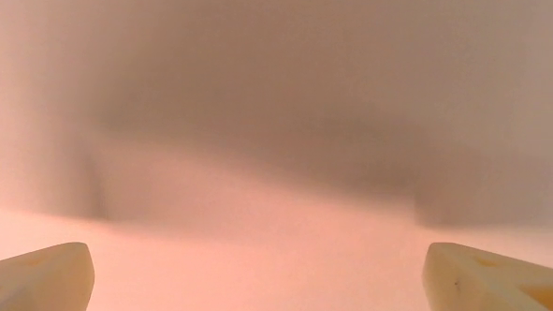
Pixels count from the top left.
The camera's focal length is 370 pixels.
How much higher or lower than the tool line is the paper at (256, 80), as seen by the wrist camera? 42 mm up
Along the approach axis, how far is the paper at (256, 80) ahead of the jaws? 16 mm
